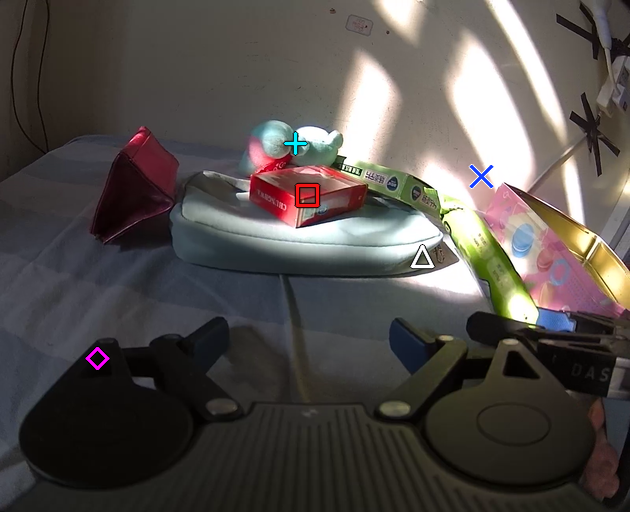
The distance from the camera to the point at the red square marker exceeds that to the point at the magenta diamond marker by 131 mm.
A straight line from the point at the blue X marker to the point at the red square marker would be 378 mm long.
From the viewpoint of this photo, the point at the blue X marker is 425 mm away.
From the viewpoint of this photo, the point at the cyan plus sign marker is 285 mm away.
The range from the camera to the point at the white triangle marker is 236 mm.
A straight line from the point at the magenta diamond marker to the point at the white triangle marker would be 234 mm long.
